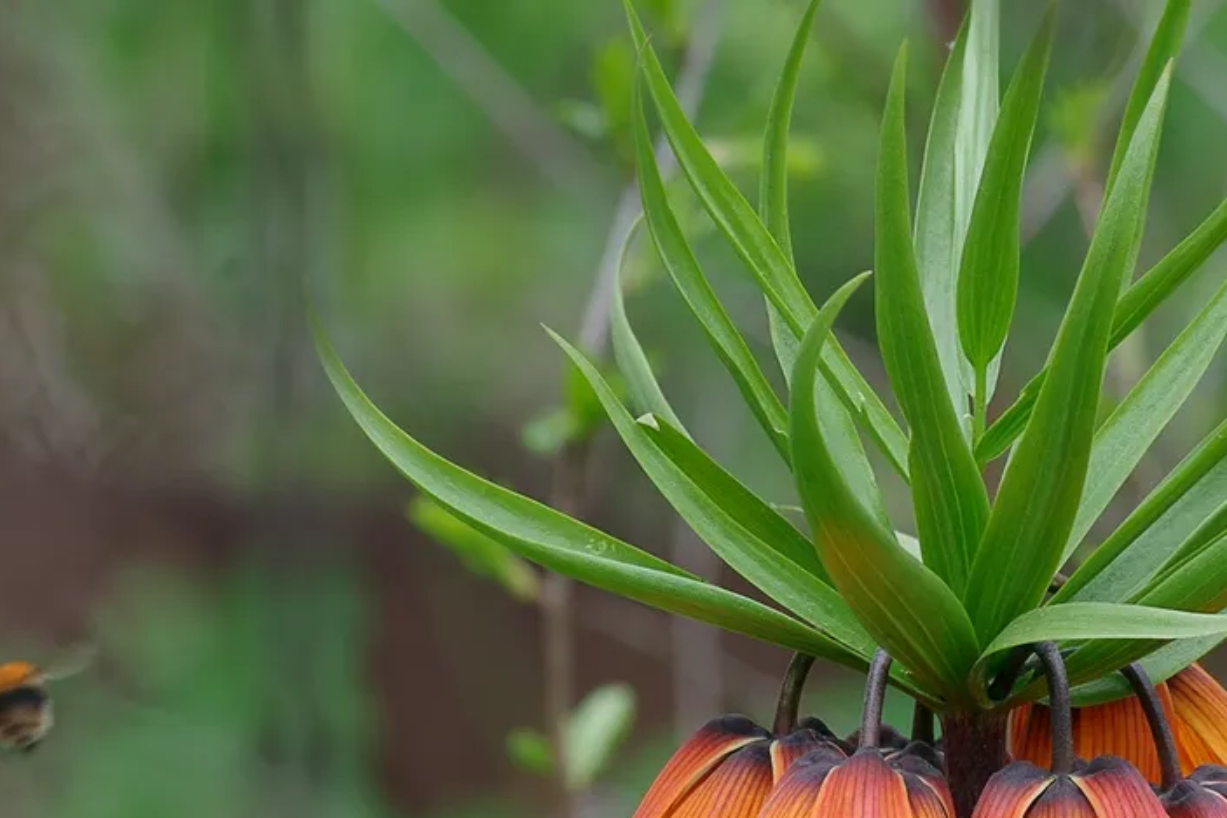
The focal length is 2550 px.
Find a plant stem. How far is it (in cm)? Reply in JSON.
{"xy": [1156, 726], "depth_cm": 37.5}
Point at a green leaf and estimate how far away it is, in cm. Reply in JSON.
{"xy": [1062, 410], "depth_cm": 33.9}
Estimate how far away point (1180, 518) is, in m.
0.375
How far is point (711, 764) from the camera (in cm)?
39.6
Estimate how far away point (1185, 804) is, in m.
0.371
